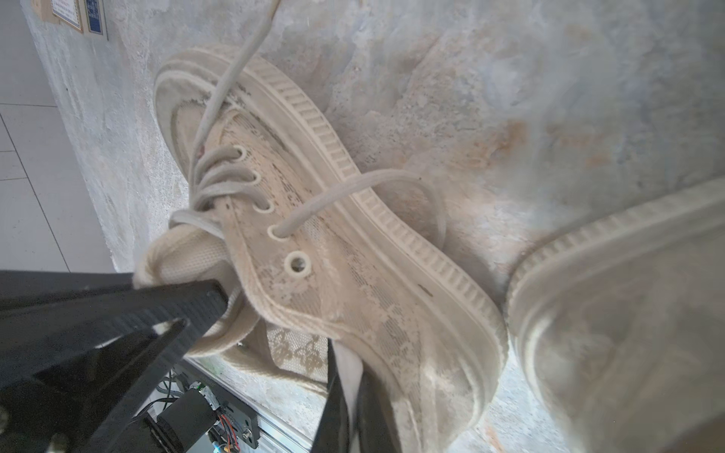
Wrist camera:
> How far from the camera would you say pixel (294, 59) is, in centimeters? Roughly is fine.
17 cm
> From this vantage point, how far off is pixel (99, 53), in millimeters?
269 mm
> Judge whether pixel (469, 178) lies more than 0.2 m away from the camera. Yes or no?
no
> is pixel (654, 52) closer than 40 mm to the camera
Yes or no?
no
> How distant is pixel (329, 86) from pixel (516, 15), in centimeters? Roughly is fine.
10 cm
